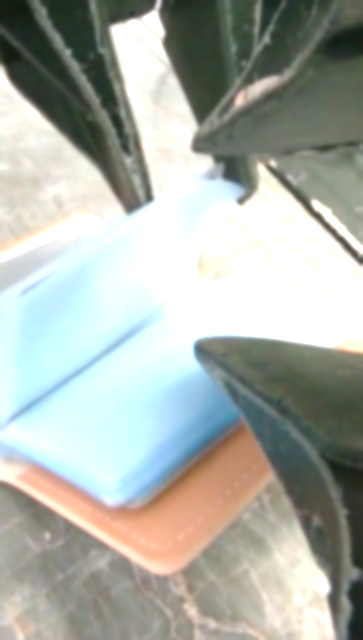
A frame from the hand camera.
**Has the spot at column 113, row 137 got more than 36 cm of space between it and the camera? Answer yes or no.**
No.

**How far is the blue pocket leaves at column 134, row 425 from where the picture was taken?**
14.1 cm.

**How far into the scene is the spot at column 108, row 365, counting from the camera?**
15.9 cm.

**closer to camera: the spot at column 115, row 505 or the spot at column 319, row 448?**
The spot at column 319, row 448.

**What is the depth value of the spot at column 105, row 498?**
12.6 cm.

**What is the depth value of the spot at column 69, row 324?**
14.6 cm.

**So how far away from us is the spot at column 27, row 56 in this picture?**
16.2 cm.

